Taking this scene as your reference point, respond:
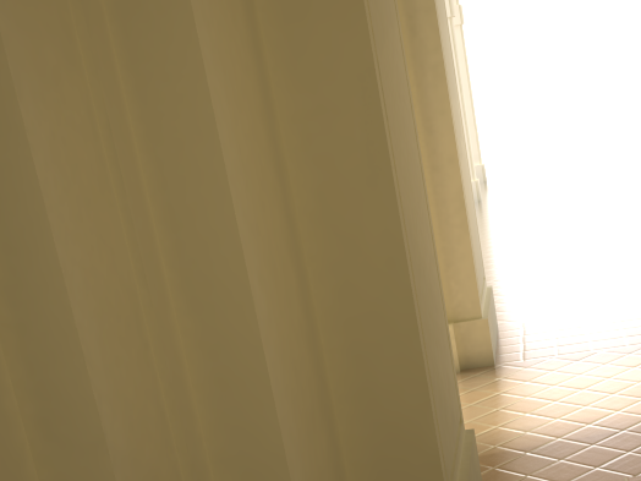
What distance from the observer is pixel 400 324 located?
4843 millimetres

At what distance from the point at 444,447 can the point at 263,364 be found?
5.12 ft

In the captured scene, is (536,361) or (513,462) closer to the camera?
(513,462)

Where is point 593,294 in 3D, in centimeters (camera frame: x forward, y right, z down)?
(1140, 290, 57)

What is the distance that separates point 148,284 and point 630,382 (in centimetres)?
532

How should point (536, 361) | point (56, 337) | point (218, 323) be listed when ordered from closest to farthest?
point (56, 337), point (218, 323), point (536, 361)

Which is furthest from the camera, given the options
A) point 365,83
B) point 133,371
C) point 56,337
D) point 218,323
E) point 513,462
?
point 513,462

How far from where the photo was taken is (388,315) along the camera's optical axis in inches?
191

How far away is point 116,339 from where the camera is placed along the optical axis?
349 cm

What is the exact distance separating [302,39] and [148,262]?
1413 mm

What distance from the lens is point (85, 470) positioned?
328 cm

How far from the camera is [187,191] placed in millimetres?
3882

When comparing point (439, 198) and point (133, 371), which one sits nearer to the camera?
point (133, 371)

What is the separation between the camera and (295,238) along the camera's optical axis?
474 centimetres

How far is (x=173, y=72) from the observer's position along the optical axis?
3828 mm

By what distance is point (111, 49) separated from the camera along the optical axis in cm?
383

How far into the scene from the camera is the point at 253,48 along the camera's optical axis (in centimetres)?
456

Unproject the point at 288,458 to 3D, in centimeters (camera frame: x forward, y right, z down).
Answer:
(399, -12, 82)

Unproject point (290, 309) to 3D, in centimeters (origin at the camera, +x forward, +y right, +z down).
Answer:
(443, -12, 28)

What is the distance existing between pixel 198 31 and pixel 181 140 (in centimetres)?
37

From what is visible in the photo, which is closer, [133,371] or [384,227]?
[133,371]

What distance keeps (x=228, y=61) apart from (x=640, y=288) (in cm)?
813

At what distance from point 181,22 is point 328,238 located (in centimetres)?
136
